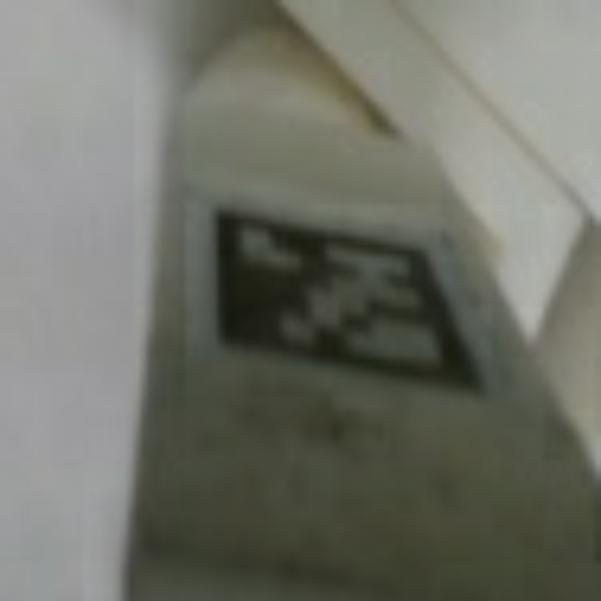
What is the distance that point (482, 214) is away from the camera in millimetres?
115

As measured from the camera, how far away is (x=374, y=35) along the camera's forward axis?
0.109 m

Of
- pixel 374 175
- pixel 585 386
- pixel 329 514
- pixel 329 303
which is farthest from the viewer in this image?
pixel 585 386

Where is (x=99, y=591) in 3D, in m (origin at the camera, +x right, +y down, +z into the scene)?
(-0.028, 0.023, 0.143)

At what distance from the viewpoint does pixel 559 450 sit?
0.068m

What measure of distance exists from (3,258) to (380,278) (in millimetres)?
67

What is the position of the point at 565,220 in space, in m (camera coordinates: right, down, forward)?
(0.030, -0.005, 0.116)

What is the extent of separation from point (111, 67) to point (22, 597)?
0.147ft

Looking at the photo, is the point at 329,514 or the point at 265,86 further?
the point at 265,86

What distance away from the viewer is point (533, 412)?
0.072m

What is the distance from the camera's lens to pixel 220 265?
0.081m

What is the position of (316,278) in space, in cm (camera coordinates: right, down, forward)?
(0.1, -0.1, 8.3)

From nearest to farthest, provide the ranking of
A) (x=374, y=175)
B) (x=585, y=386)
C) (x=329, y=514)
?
(x=329, y=514) → (x=374, y=175) → (x=585, y=386)

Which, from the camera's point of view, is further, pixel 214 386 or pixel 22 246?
pixel 22 246

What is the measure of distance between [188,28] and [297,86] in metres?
0.018

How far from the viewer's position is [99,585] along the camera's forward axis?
0.143 metres

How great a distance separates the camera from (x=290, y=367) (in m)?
0.071

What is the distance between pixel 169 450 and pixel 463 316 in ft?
0.097

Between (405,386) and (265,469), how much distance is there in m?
0.014

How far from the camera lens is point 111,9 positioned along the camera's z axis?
12.9cm

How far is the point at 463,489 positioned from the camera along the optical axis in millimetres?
63

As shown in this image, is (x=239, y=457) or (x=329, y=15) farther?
(x=329, y=15)

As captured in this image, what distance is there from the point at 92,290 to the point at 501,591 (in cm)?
8.8
